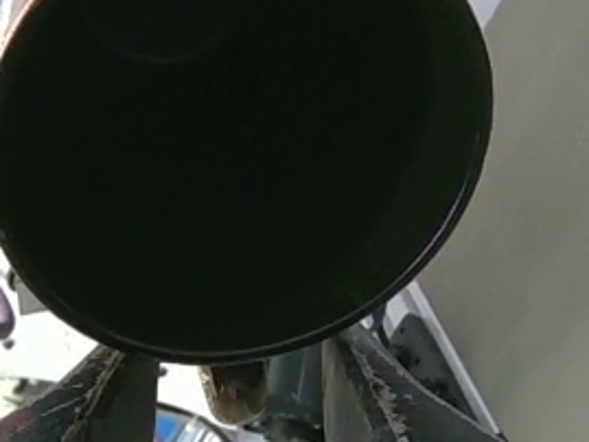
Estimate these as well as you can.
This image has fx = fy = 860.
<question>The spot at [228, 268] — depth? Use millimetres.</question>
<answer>About 140 mm.</answer>
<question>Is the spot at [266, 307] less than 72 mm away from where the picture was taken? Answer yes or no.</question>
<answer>No.</answer>
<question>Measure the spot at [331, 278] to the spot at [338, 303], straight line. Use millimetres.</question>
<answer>About 5 mm.</answer>
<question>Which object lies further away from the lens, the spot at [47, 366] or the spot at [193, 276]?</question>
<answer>The spot at [47, 366].</answer>
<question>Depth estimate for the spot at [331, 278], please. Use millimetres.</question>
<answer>About 133 mm.</answer>
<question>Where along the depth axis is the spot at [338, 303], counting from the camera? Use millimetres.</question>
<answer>About 129 mm.</answer>
